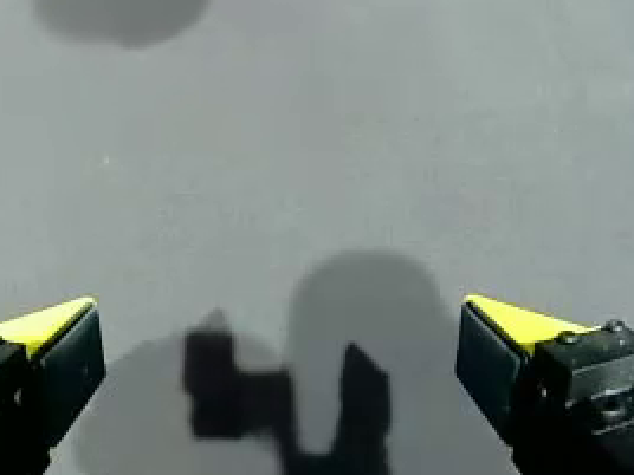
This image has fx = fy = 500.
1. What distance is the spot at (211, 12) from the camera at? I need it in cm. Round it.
26 cm
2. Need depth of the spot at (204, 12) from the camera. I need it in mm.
257 mm
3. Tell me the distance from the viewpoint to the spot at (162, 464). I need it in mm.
205 mm
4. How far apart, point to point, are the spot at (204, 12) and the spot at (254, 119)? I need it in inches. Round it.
3 in
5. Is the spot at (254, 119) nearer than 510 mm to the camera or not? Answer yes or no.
yes
